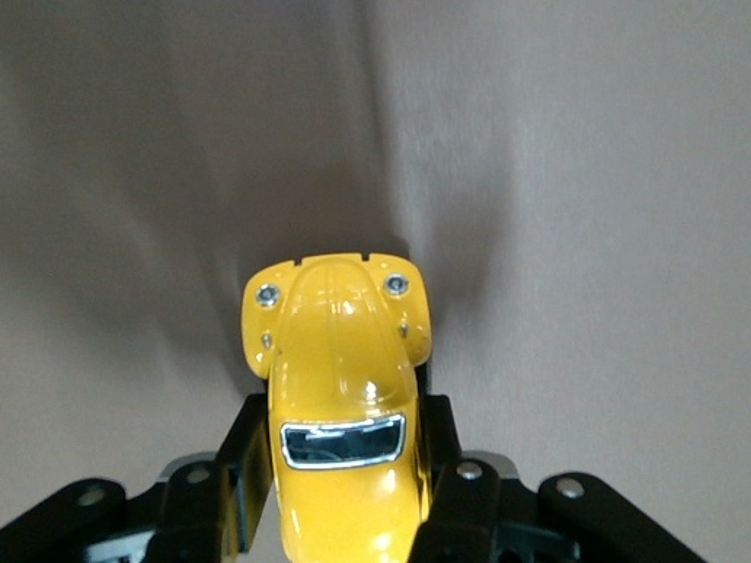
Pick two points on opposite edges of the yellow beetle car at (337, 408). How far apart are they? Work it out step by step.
Physical span ≈ 3.5 cm
Edges: (268, 408), (418, 408)
Span in pixels = 418 − 268 = 150 px
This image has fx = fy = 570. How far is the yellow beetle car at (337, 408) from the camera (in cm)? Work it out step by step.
Depth = focal length × physical span / span in pixels = 570 × 3.5 / 150 = 13.3 cm
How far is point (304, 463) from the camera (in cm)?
13.0
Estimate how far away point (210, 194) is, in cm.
14.0
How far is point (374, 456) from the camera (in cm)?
13.1
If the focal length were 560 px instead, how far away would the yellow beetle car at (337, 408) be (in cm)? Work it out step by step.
Depth = focal length × physical span / span in pixels = 560 × 3.5 / 150 = 13.1 cm
